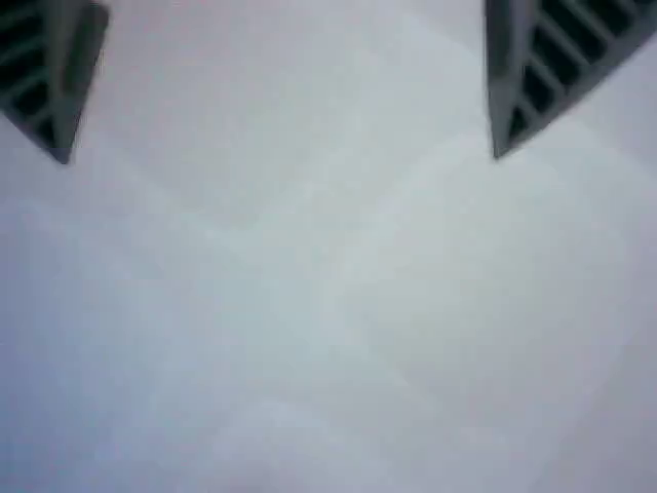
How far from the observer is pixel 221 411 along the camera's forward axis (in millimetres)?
218

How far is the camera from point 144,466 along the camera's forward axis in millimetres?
217

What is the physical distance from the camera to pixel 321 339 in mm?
219

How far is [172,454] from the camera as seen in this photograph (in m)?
0.217

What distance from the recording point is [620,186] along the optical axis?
218mm

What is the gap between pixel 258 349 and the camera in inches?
8.64

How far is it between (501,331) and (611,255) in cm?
6.2

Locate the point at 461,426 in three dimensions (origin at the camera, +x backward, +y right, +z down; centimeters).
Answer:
(-21.4, 6.1, 8.3)

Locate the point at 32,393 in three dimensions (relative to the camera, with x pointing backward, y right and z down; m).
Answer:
(-0.221, -0.141, 0.070)

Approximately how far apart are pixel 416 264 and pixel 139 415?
14.8cm

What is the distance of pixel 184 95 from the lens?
0.746 feet

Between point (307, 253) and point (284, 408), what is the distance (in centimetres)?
7.3

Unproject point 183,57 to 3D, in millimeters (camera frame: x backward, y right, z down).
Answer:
(-228, -71, -93)

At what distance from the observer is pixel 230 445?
0.711 feet

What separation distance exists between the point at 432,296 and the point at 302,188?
0.081 m

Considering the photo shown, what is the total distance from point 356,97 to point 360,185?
0.142 feet

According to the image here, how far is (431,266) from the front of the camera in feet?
0.719

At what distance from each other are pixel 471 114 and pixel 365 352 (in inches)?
4.89
